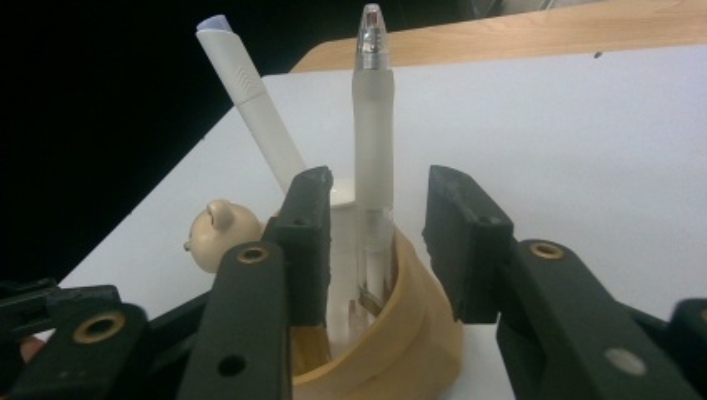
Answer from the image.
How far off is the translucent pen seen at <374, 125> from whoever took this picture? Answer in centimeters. 9.0 centimeters
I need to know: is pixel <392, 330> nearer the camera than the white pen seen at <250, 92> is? yes
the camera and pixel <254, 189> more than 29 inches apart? no
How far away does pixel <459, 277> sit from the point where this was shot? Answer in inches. 3.4 inches
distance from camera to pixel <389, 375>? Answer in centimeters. 11.4 centimeters
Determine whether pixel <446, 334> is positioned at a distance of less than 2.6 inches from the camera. no
